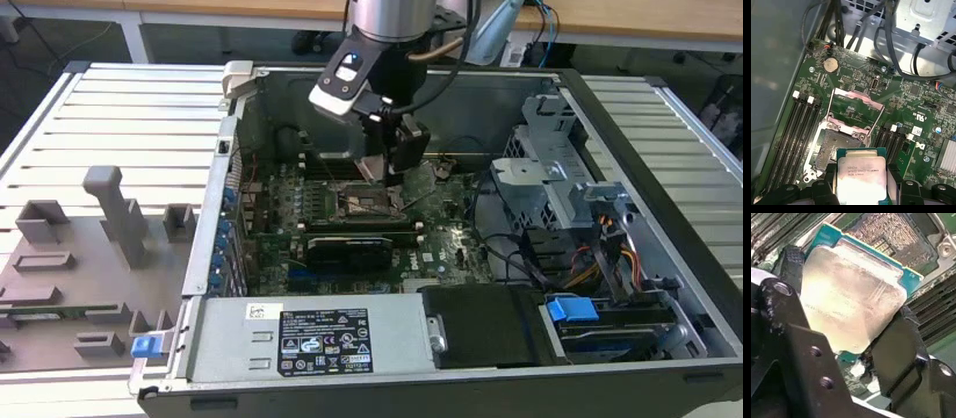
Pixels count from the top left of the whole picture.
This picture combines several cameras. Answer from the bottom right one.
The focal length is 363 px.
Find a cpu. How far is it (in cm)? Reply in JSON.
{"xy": [852, 295], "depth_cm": 14.0}
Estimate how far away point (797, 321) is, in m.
0.099
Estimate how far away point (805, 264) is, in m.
0.134
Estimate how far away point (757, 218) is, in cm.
21.4
